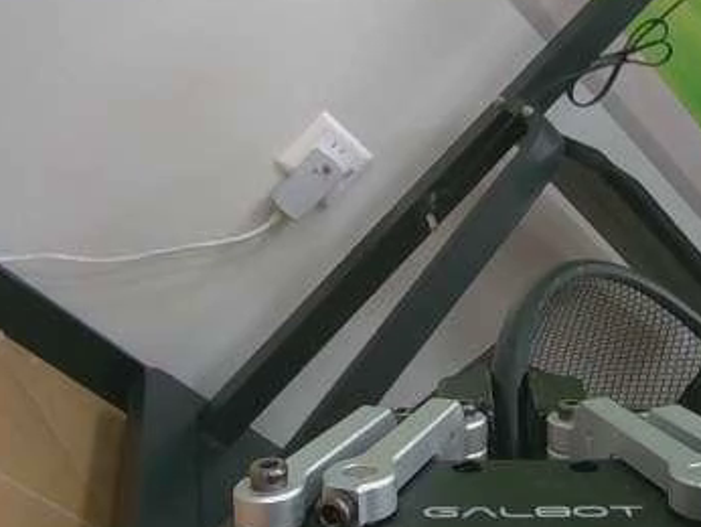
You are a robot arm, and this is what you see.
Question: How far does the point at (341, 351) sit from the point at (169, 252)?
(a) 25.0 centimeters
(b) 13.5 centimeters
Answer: (a)

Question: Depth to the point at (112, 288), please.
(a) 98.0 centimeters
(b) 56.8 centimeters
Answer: (a)

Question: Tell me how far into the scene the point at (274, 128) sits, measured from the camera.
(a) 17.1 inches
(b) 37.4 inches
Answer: (b)

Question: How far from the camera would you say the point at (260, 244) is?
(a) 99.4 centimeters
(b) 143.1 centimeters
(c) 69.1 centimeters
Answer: (a)

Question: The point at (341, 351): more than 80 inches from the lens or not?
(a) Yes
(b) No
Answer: (b)

